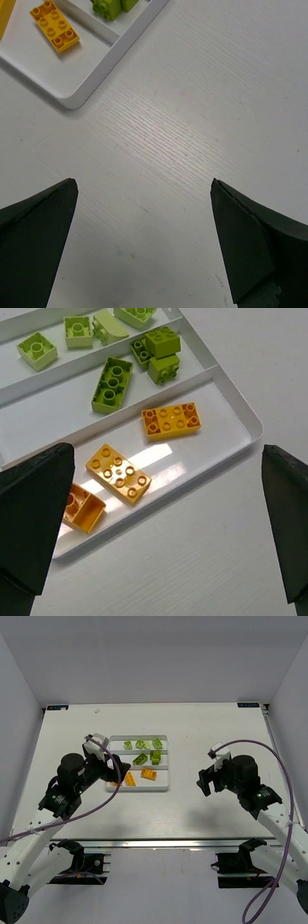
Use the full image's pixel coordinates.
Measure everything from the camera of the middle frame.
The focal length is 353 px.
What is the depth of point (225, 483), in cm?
40.0
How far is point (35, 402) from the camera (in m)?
0.40
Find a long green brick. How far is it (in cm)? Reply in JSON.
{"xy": [112, 385], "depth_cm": 41.7}
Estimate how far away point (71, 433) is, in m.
0.37
